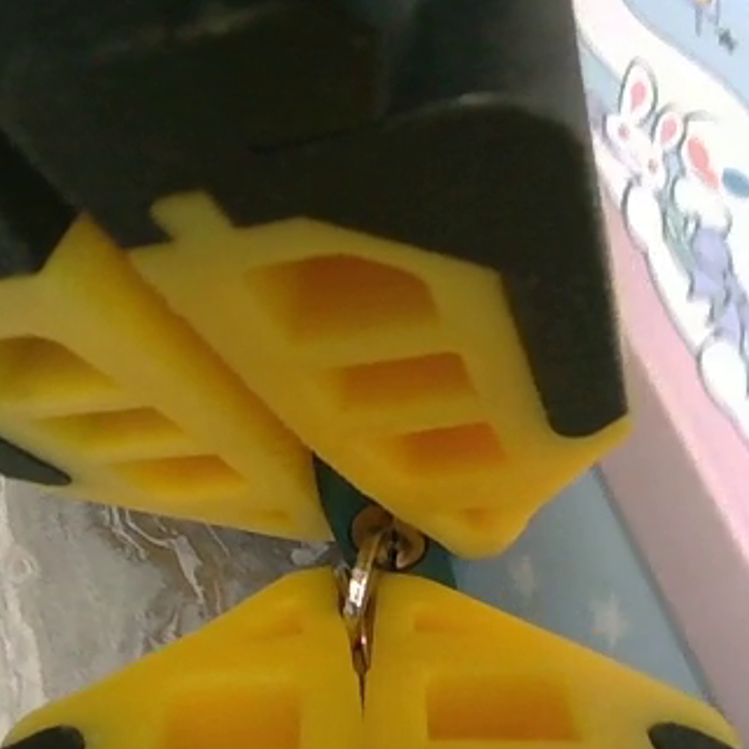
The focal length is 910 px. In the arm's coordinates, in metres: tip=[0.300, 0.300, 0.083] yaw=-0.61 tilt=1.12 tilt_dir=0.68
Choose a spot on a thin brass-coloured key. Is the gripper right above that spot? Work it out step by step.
Thin brass-coloured key: at (358, 607)
Where the gripper would land: (363, 626)
Error right in the picture: about -0.006 m
Error up in the picture: about -0.002 m
Picture right, in the arm's axes = (cos(yaw), sin(yaw)) = (cos(-0.61), sin(-0.61)) = (0.820, -0.573)
Picture up, in the arm's axes = (-sin(yaw), cos(yaw)) = (0.573, 0.820)
Move = error right * picture right + error up * picture up = -0.006 * (0.820, -0.573) + (-0.002) * (0.573, 0.820) = (-0.006, 0.002) m
Target = tip + move = (0.300, 0.300) + (-0.006, 0.002) = (0.294, 0.302) m
Length of the move = sqrt((-0.006)^2 + 0.002^2) = 0.006 m
Lined up (within 0.02 m)? 0.006 < 0.02, so yes
